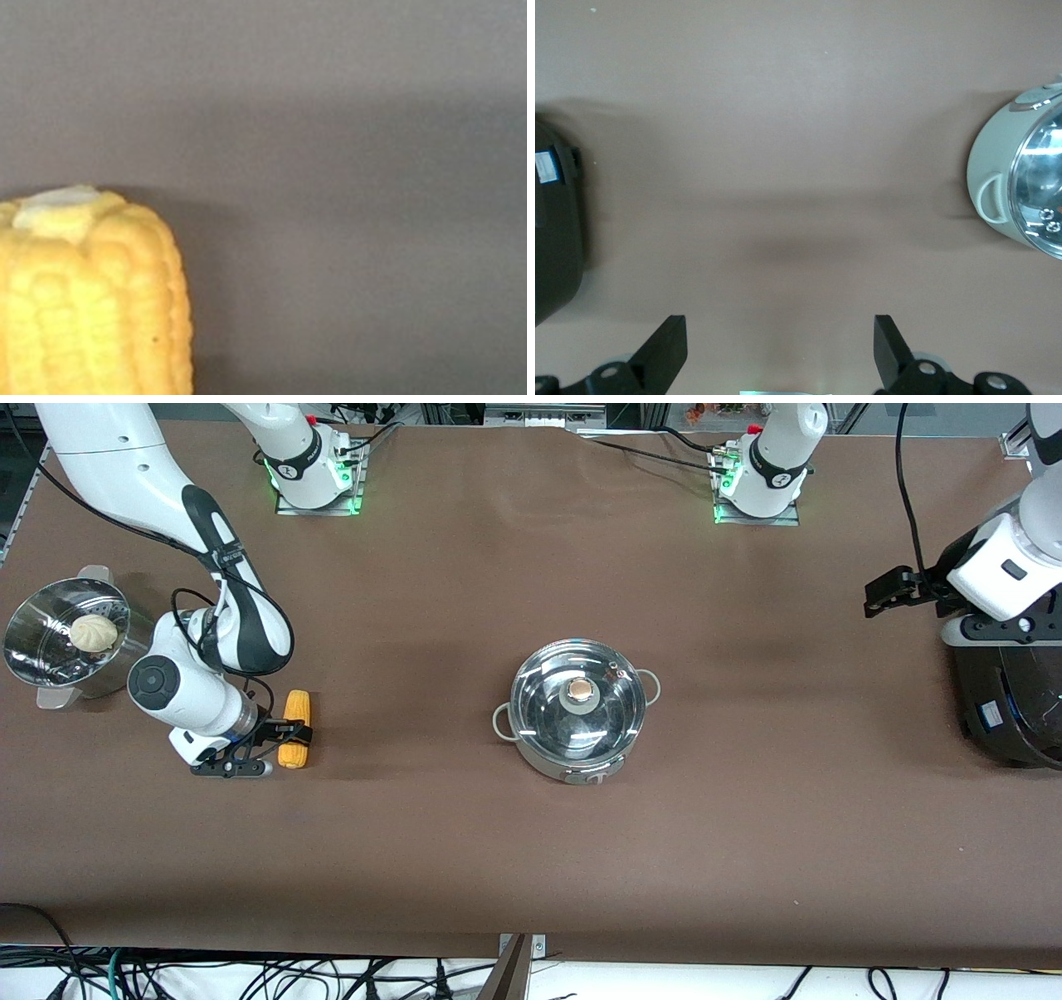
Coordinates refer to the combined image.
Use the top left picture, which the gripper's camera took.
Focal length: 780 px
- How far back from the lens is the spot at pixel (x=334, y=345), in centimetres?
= 18.9
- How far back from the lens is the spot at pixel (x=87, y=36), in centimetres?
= 16.8
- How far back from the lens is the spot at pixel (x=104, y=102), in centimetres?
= 17.2
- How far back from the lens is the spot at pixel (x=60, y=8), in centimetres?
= 16.7
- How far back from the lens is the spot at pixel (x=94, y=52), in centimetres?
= 16.9
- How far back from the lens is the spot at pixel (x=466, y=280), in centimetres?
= 18.9
